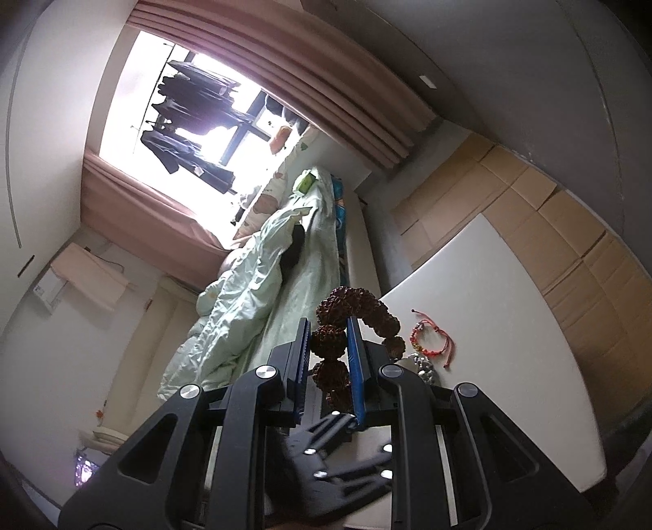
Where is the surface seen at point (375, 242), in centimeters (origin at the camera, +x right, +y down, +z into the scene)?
(28.1, -11.0, 143.1)

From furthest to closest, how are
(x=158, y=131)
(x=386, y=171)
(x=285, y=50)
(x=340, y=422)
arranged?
1. (x=158, y=131)
2. (x=386, y=171)
3. (x=285, y=50)
4. (x=340, y=422)

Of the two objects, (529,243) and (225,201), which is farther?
(225,201)

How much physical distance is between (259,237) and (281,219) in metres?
0.482

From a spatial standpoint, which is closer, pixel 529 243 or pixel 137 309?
pixel 529 243

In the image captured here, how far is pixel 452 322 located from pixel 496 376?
0.313 ft

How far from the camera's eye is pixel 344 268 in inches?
37.87

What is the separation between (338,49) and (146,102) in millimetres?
1953

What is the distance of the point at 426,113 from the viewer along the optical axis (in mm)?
1332

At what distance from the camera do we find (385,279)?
118.8 cm

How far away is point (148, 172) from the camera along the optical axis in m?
1.996

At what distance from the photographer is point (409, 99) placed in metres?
1.285

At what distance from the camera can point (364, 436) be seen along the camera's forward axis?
28.4 cm

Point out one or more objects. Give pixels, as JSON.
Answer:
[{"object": "brown bead bracelet", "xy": [331, 338]}]

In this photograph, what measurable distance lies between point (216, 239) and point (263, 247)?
1.216 m

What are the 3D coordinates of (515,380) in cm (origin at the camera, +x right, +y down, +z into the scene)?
(18.2, 11.5, 16.9)

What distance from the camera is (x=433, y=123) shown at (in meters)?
1.468

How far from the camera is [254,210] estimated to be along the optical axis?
195.8 cm
